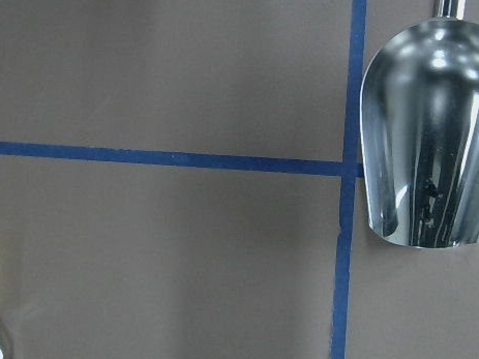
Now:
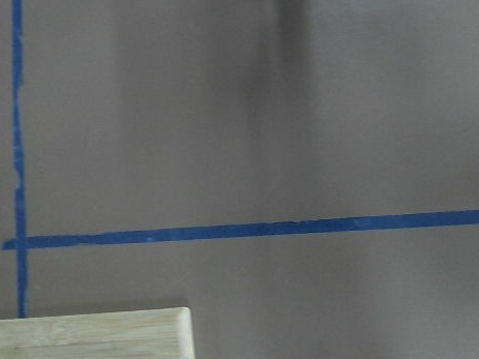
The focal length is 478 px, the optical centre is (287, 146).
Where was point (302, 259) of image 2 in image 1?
[115, 187]
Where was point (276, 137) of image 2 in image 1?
[109, 60]
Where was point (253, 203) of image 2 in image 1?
[76, 124]
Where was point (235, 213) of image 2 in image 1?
[56, 132]
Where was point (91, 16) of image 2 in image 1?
out of view
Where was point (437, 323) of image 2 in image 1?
[235, 267]
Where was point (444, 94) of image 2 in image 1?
[280, 39]
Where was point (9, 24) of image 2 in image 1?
out of view
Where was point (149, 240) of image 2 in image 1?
out of view
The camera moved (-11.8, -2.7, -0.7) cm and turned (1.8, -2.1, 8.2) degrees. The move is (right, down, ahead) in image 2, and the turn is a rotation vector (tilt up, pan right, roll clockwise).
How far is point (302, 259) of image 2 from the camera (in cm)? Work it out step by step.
In image 1: (115, 187)
Lens distortion: small
Without the rotation = (115, 187) rotated by (-1.8, 2.1, -8.2) degrees = (142, 224)
Disparity in x = 142 - 302 = -160 px
Pixels from centre = 142 - 287 = -145 px
Depth = (focal length · move right - pixels from centre · move ahead) / disparity = (478 · (-11.8) - (-145) · (-0.7)) / (-160) = (-5640.4 - 101.5) / (-160) = -5741.9 / (-160) = 35.9 cm
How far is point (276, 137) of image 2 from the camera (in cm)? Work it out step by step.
In image 1: (109, 60)
Lens distortion: small
Without the rotation = (109, 60) rotated by (-1.8, 2.1, -8.2) degrees = (120, 101)
Disparity in x = 120 - 276 = -156 px
Pixels from centre = 120 - 287 = -167 px
Depth = (focal length · move right - pixels from centre · move ahead) / disparity = (478 · (-11.8) - (-167) · (-0.7)) / (-156) = (-5640.4 - 116.9) / (-156) = -5757.3 / (-156) = 36.9 cm
